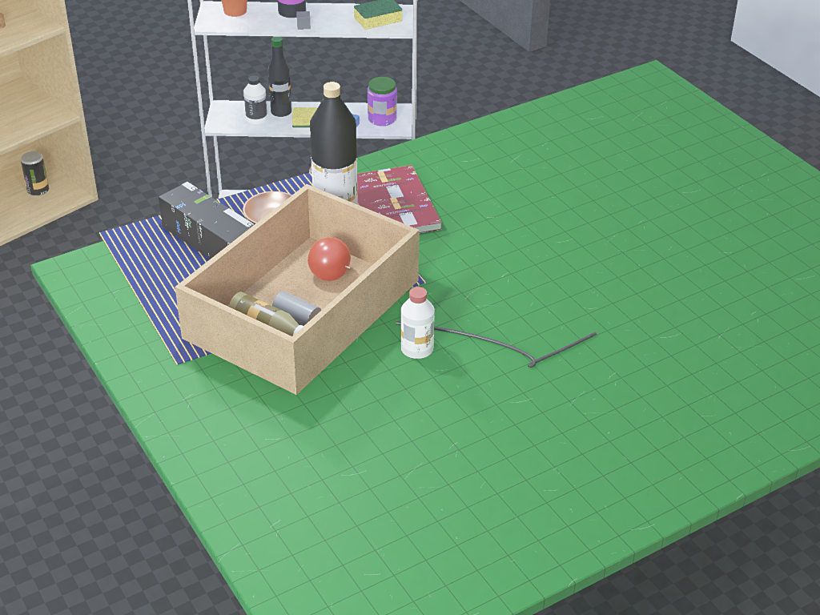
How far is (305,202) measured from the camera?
103.05 inches

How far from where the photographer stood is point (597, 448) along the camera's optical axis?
225.3 cm

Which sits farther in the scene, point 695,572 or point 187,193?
point 695,572

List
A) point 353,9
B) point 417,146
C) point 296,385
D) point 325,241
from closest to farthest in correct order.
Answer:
point 296,385 → point 325,241 → point 417,146 → point 353,9

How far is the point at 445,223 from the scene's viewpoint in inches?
107.42

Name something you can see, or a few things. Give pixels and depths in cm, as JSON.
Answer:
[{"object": "box", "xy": [200, 219], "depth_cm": 260.1}, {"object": "bottle", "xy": [264, 313], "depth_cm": 243.0}]

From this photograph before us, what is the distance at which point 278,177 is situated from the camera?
164.99 inches

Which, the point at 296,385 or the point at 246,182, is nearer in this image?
the point at 296,385

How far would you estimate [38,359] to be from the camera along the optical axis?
11.625 feet

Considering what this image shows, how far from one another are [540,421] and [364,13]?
5.421ft

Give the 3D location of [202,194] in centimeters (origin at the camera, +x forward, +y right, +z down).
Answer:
(266.6, -40.6, -22.2)

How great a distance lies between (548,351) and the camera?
243.6cm

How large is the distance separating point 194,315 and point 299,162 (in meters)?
1.93

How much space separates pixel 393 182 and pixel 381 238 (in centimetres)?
27.1

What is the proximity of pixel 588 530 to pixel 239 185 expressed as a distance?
2.31 meters

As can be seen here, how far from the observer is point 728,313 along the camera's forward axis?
2.52 meters

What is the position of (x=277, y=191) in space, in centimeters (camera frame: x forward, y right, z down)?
(275.4, -26.9, -23.5)

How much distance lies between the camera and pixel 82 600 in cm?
295.2
